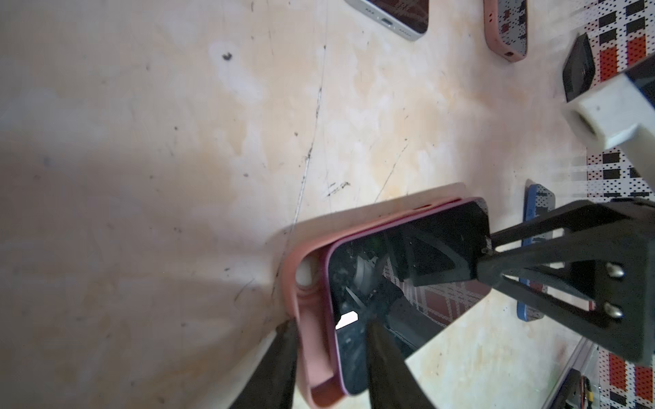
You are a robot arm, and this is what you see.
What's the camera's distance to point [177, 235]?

3.3 inches

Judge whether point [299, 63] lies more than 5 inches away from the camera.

no

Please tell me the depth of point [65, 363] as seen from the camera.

2.7 inches

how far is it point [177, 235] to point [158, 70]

2.1 inches

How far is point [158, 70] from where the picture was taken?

3.1 inches

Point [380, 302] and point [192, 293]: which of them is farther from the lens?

point [380, 302]

